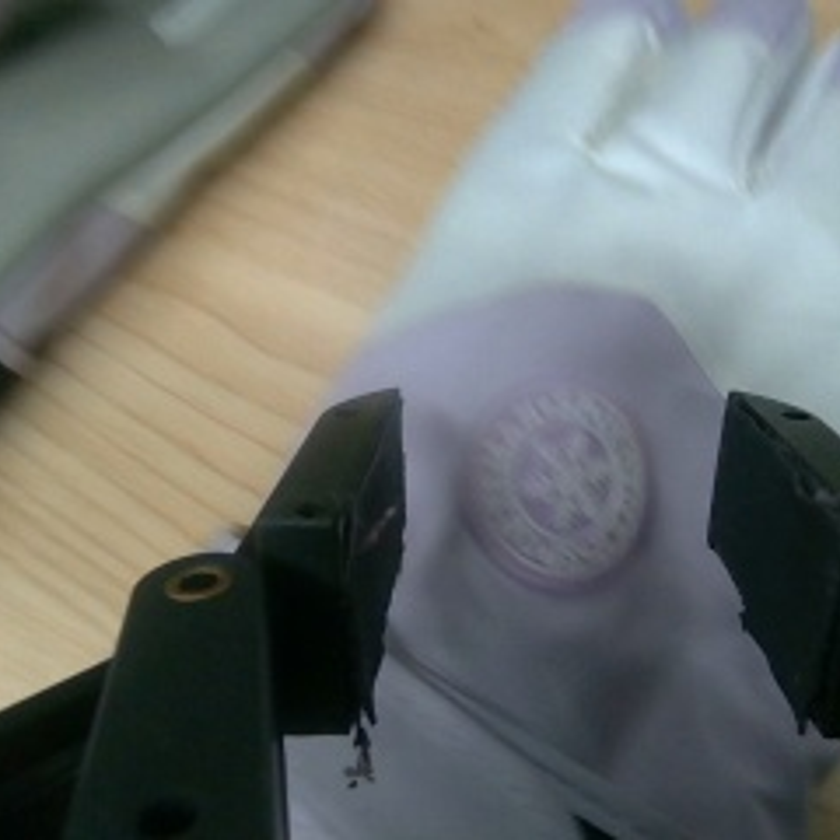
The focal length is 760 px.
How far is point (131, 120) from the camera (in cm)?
17.8
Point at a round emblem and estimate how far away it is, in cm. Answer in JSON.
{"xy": [558, 481], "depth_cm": 14.0}
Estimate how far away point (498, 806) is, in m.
0.114
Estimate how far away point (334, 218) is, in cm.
19.3
